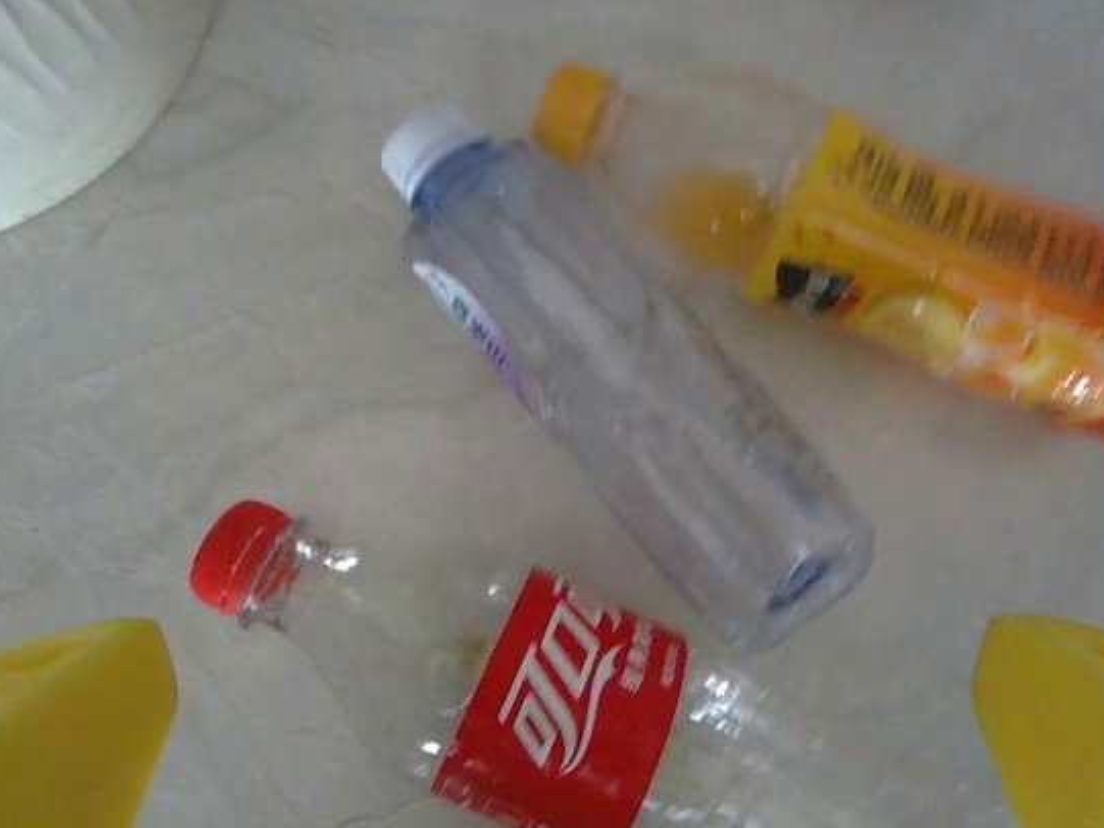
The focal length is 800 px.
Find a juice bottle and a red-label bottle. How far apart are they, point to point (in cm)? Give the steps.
Juice bottle: at (966, 274), depth ≈ 21.7 cm
Red-label bottle: at (547, 710), depth ≈ 18.3 cm
Offset in the image plane ≈ 15.3 cm
Depth offset = 21.7 - 18.3 = 3.4 cm
Straight-line distance = √(offset in the image plane² + depth offset²) = √(15.3² + 3.4²) = 15.7 cm
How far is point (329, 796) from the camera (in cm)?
23.3
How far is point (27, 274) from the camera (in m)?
0.27
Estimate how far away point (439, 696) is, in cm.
24.0
